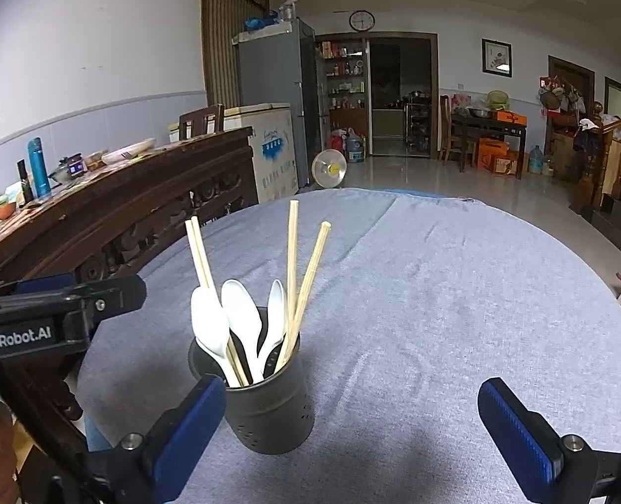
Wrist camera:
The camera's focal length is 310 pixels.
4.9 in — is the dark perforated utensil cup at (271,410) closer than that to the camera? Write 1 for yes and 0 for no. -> 0
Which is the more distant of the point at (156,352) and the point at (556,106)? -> the point at (556,106)
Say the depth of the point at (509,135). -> ~129.4 in
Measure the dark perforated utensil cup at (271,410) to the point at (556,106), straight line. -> ~206.5 in
